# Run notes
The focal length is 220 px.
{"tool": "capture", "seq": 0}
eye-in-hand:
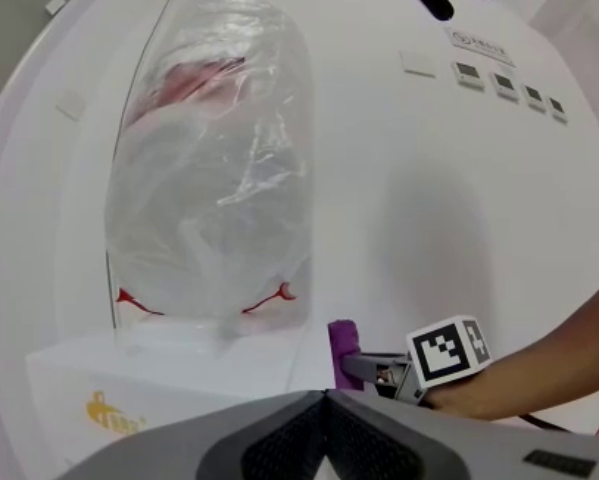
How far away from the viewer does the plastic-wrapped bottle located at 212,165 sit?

0.151 metres

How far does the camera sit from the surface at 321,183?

0.437 metres

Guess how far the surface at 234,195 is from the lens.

0.161 metres

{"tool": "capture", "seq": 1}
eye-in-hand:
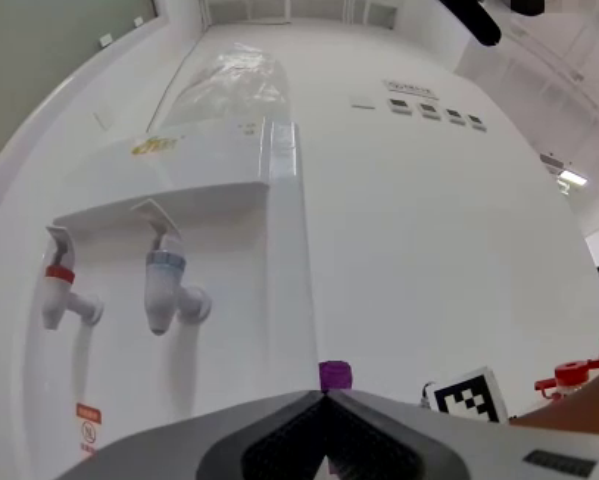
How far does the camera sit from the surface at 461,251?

0.488 metres

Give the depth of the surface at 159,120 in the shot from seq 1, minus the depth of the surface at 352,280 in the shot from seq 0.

0.362 metres

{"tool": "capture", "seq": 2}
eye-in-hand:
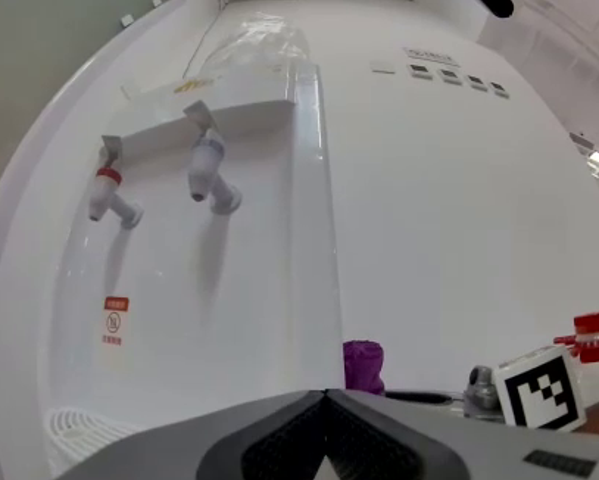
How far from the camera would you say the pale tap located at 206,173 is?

0.157 metres

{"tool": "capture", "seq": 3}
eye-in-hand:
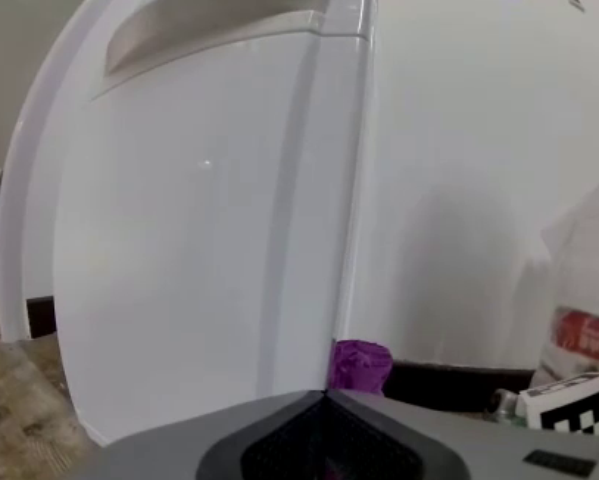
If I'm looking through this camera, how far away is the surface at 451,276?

0.333 metres

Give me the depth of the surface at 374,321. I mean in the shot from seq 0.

0.374 metres

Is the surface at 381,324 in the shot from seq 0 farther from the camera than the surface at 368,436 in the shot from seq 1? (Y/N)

Y

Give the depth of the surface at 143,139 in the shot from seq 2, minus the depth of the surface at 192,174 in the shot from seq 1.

0.042 metres

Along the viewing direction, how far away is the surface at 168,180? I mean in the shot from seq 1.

0.186 metres

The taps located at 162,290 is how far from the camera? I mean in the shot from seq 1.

0.121 metres

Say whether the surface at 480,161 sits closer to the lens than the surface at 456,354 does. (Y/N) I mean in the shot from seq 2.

N

